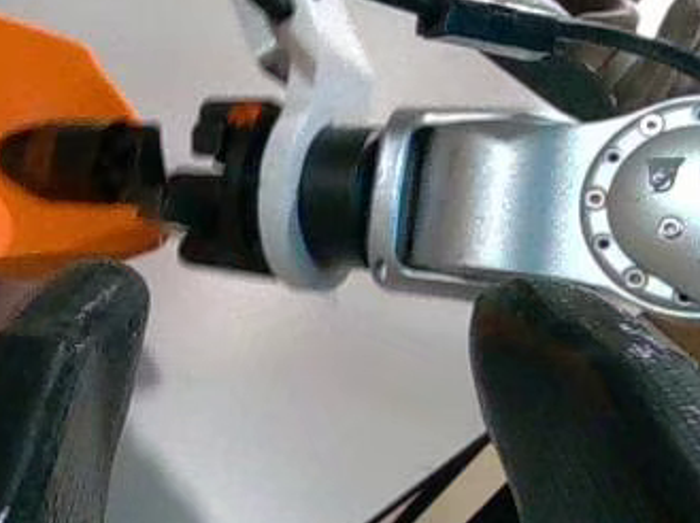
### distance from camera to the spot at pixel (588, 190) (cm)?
24.5 cm

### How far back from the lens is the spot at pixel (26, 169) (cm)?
32.0 cm

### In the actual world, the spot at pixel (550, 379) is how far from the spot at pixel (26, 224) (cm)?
30.7 cm

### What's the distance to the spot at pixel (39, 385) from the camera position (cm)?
6.7 cm

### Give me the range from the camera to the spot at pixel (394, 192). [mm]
255 mm

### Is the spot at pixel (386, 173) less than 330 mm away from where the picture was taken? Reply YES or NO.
YES

